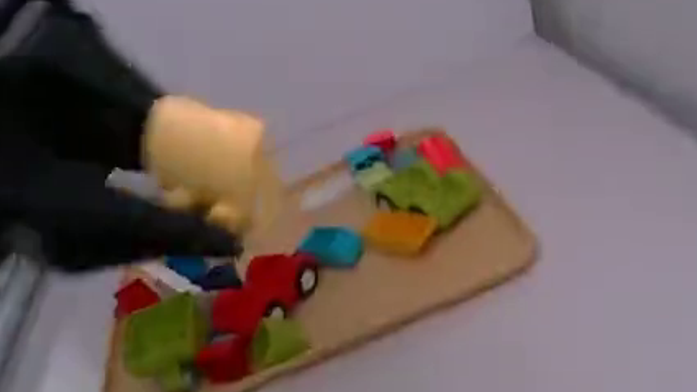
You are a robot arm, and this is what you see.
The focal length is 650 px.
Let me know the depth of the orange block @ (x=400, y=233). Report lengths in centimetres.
~55.3 centimetres
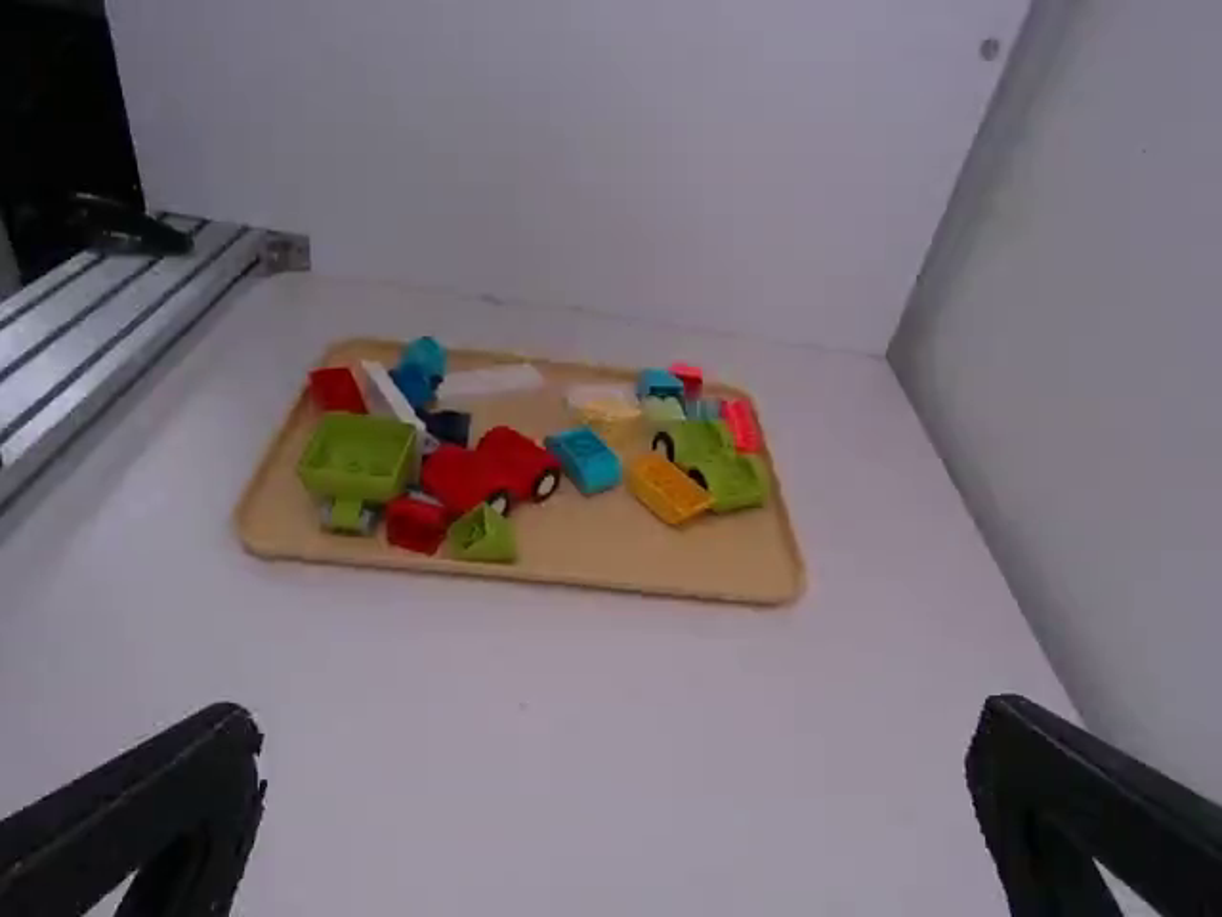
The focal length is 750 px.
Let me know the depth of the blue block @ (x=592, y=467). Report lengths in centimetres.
~55.3 centimetres
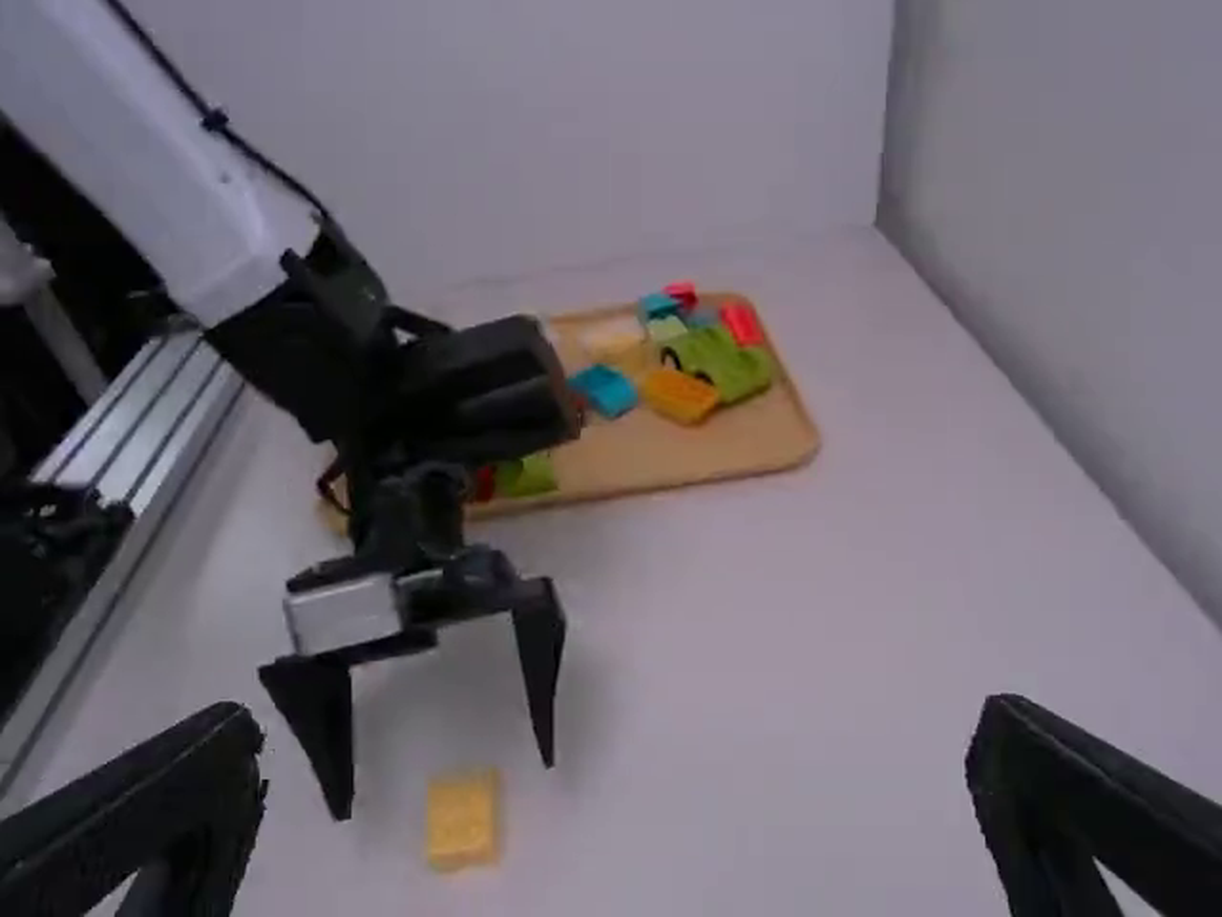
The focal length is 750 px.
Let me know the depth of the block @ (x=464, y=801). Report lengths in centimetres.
~36.3 centimetres
